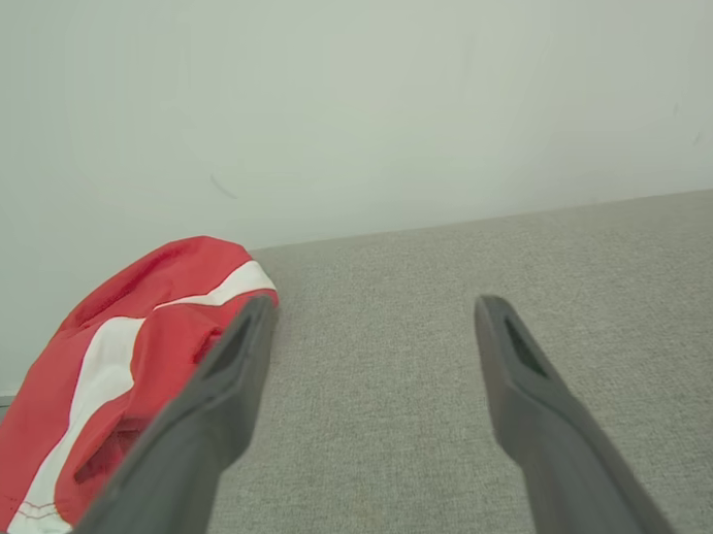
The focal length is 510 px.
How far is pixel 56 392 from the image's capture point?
28.4 cm

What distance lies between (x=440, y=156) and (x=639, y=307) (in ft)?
1.063

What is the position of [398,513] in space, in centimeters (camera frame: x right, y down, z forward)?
(1.8, 10.3, 20.8)

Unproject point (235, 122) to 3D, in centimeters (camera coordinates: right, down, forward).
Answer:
(-13.2, -15.9, 54.9)

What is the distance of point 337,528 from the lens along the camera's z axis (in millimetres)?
209

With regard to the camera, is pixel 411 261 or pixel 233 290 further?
pixel 411 261

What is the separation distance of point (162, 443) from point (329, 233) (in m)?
0.548

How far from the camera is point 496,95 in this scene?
0.527 m

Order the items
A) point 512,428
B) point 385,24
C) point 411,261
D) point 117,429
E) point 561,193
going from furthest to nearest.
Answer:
point 561,193, point 385,24, point 411,261, point 117,429, point 512,428

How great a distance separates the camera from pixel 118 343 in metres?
0.282

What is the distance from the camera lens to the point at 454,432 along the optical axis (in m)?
0.234

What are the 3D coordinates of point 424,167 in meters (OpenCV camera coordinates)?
(0.078, -0.113, 0.568)

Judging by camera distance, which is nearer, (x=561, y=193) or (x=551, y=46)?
(x=551, y=46)

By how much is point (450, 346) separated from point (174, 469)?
0.231 metres

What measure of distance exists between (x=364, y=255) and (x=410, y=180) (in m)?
0.200

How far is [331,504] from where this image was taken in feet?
0.715

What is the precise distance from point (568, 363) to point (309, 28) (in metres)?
0.410

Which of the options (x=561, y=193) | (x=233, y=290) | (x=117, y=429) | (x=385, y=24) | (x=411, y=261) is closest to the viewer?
(x=117, y=429)

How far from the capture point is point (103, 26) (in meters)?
0.503

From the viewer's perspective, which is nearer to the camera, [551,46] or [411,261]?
[411,261]

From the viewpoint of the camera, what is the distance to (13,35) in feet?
1.668

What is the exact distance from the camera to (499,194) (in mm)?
583

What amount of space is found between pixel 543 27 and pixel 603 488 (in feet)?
1.743
